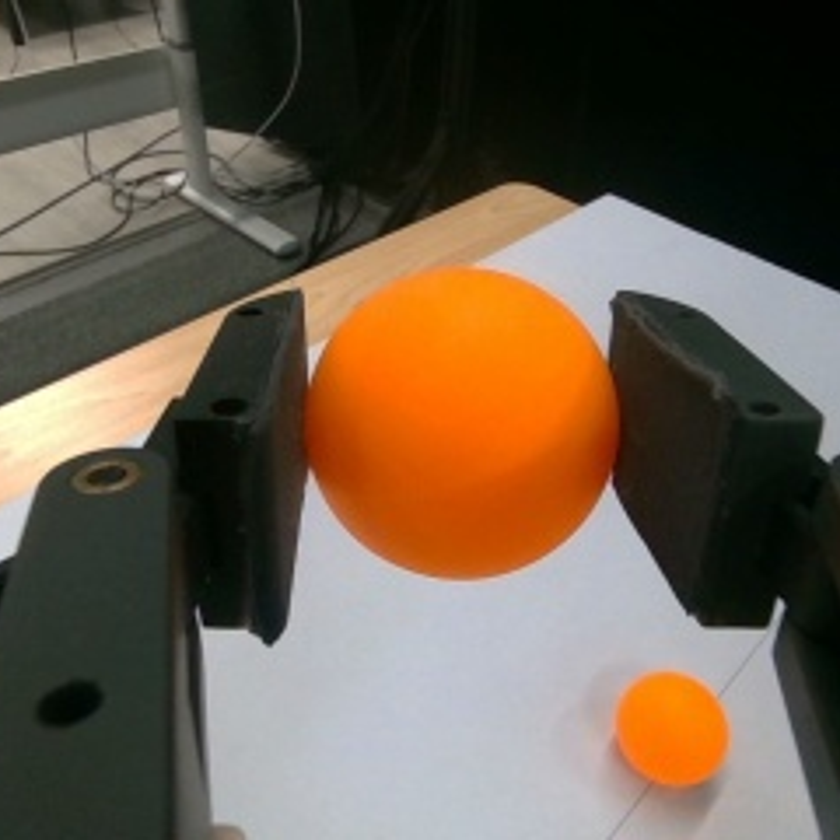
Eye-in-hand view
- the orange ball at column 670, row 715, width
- approximately 4 cm
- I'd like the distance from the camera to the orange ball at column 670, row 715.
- approximately 27 cm
